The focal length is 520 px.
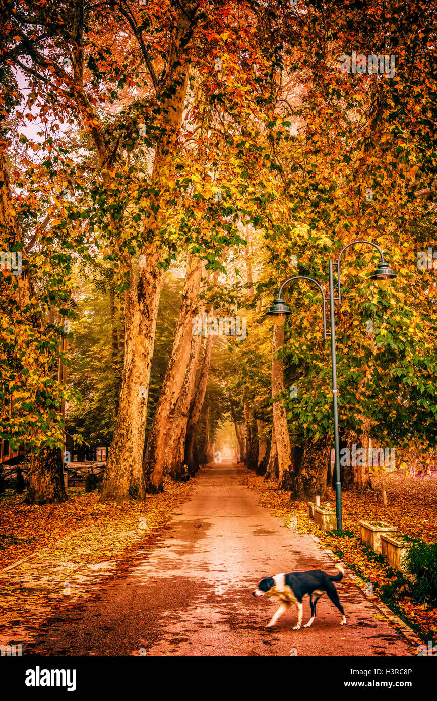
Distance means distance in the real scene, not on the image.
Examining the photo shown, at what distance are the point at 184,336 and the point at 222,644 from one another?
17111 millimetres

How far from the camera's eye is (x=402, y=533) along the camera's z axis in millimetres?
11734

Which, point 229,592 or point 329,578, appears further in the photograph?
point 229,592

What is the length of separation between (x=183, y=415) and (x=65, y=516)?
482 inches

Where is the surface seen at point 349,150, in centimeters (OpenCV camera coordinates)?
(426, -652, 1681)

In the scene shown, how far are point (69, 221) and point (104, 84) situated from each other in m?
5.40

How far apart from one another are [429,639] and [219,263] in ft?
23.6

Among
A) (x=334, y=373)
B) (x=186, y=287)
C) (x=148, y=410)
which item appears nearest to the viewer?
(x=334, y=373)

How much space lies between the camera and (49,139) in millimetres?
12773

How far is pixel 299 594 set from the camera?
18.4ft

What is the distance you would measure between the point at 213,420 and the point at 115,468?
37.5 metres

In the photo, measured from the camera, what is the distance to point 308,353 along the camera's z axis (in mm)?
13953

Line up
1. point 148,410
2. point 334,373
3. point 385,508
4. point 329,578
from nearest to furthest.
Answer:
point 329,578 < point 334,373 < point 385,508 < point 148,410

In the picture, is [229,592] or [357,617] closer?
[357,617]

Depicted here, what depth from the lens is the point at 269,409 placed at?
27141 millimetres

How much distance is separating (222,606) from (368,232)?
11524 millimetres

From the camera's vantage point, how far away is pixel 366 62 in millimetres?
13352

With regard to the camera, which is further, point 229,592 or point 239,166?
point 239,166

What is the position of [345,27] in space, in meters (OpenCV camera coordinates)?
(3.34, -8.49, 13.59)

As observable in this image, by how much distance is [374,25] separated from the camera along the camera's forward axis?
13.2 meters

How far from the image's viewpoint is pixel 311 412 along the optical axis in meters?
13.3

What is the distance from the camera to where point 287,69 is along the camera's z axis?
55.1 feet

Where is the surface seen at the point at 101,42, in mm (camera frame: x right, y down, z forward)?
(-3908, -10255, 17203)
